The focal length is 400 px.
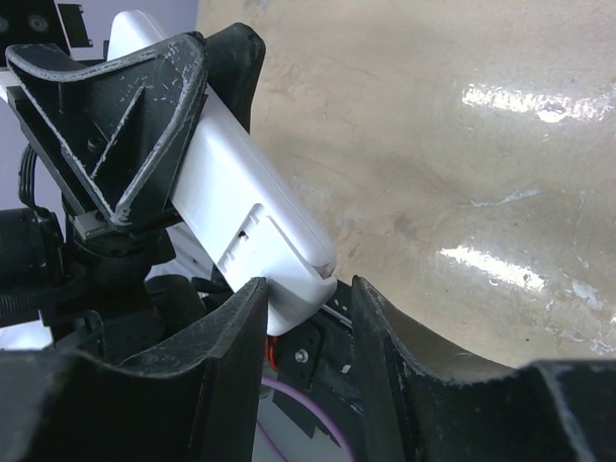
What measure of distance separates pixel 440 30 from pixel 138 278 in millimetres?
282

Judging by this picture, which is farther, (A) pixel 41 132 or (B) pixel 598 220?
(B) pixel 598 220

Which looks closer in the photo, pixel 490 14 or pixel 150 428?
pixel 150 428

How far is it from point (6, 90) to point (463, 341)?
312mm

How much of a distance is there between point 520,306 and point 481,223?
61mm

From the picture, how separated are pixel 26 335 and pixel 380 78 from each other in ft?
1.086

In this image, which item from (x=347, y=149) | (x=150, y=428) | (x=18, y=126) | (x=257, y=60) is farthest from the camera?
(x=18, y=126)

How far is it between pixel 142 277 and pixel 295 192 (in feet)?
0.608

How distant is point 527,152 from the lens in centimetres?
25.4

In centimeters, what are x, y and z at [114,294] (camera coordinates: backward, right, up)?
(-27.4, -13.3, -4.4)

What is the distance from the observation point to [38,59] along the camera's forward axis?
0.574 feet

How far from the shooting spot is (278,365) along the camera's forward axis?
0.424m

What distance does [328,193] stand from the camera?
1.248 feet

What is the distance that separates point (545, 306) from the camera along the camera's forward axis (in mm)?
248

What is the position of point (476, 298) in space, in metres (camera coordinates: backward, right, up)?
(-0.280, 0.120, -0.048)

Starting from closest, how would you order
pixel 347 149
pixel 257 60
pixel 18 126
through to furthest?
pixel 257 60 < pixel 347 149 < pixel 18 126

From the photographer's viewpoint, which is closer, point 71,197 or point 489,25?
point 71,197

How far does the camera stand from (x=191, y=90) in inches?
5.05

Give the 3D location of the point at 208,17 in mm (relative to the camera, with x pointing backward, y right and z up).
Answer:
(-525, -130, 280)

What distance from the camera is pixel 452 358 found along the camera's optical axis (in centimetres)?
7.3

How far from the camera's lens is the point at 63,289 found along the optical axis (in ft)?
0.822

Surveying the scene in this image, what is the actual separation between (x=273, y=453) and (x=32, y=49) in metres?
0.431

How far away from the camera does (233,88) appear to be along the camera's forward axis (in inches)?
5.84
